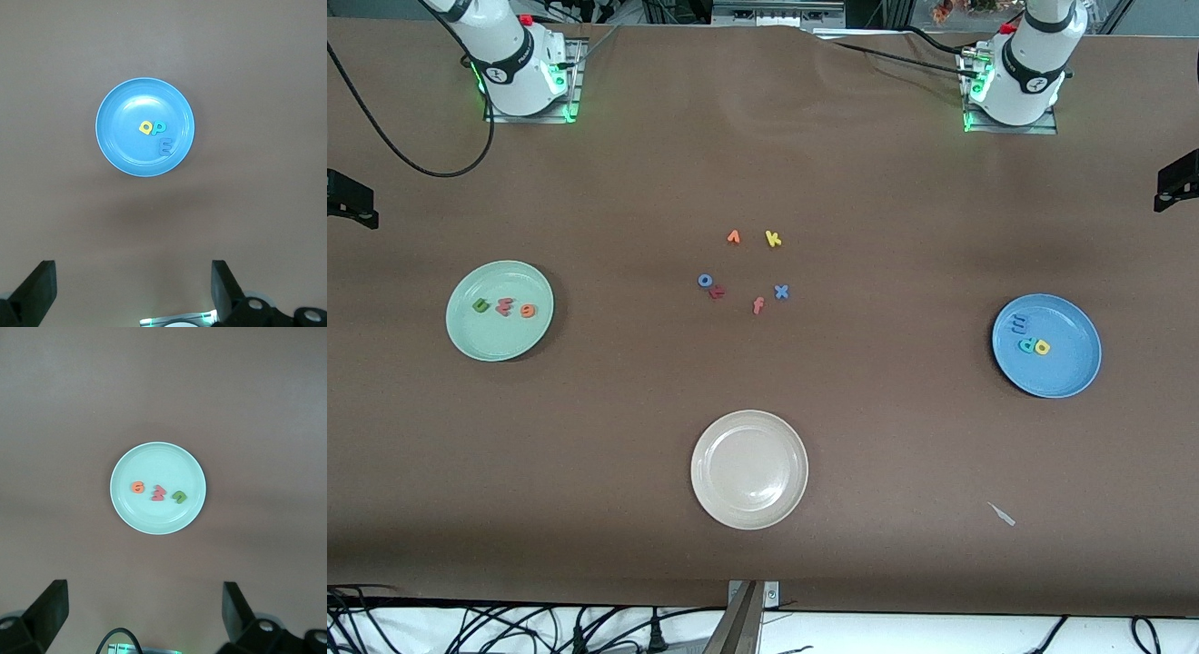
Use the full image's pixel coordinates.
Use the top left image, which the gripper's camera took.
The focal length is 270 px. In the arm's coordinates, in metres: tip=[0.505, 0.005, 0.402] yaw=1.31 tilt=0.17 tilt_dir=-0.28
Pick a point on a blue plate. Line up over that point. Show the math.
Blue plate: at (125, 146)
Spot straight below the gripper: (146, 147)
Error right in the image ≈ -0.045 m
Error up in the image ≈ 0.001 m
Image right, in the arm's axes = (cos(yaw), sin(yaw)) = (cos(1.31), sin(1.31)) = (0.258, 0.966)
Image up, in the arm's axes = (-sin(yaw), cos(yaw)) = (-0.966, 0.258)
Move = error right × image right + error up × image up = -0.045 × (0.258, 0.966) + 0.001 × (-0.966, 0.258) = (-0.013, -0.043) m
New position = tip + move = (0.505, 0.005) + (-0.013, -0.043) = (0.492, -0.038) m
Distance to move = √((-0.013)² + (-0.043)²) = 0.045 m
Already lined up (within 0.02 m)? 0.045 ≥ 0.02, so no
